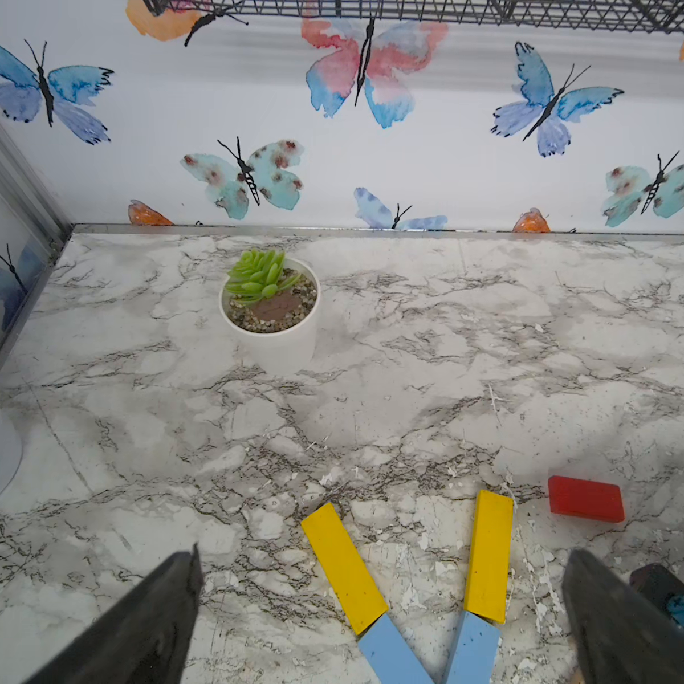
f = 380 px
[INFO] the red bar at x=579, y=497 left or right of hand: right
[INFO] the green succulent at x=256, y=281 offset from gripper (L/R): left 10 cm
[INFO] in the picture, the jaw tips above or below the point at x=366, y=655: above
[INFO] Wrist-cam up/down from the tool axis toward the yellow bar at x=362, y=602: down
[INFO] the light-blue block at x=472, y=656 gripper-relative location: right 7 cm; down 23 cm; forward 9 cm
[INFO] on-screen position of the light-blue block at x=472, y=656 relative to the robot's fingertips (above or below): below
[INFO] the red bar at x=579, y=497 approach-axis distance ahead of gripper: 19 cm
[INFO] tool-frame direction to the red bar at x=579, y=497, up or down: down
